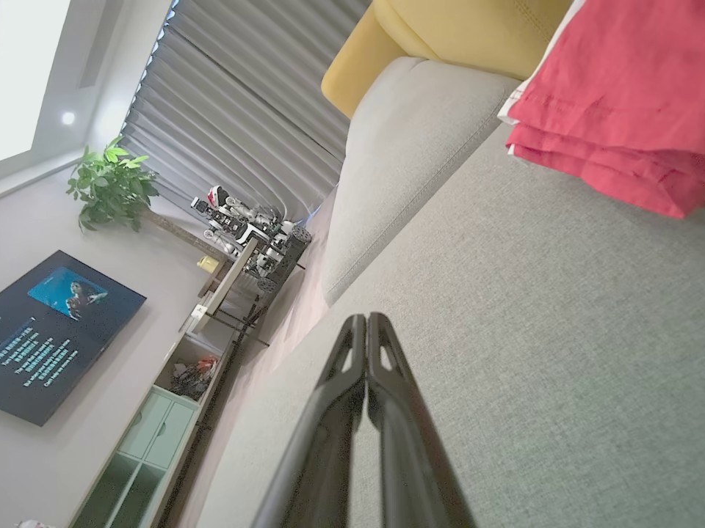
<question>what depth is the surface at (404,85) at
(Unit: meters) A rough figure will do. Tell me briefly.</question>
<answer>Roughly 1.3 metres.</answer>
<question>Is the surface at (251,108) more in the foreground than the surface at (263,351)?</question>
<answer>No.</answer>
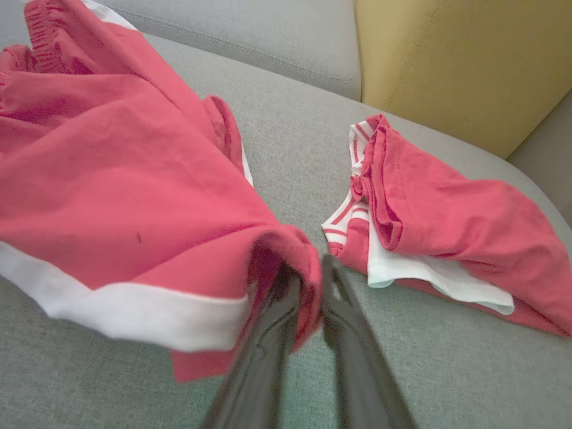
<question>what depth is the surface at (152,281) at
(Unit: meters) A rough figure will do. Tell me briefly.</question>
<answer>Roughly 0.1 metres.</answer>
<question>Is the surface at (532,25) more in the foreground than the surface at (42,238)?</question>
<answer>No.</answer>
